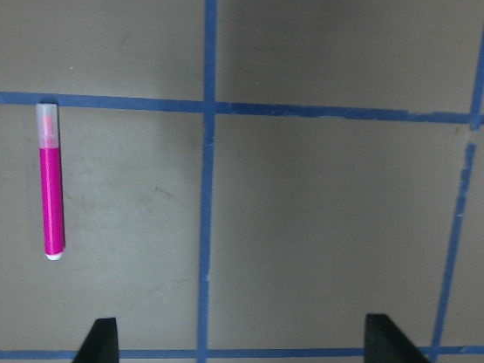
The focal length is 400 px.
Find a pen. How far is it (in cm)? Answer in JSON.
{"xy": [51, 182], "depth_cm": 33.5}
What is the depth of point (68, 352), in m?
0.380
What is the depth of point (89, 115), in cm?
32.9
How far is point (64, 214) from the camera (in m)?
0.347
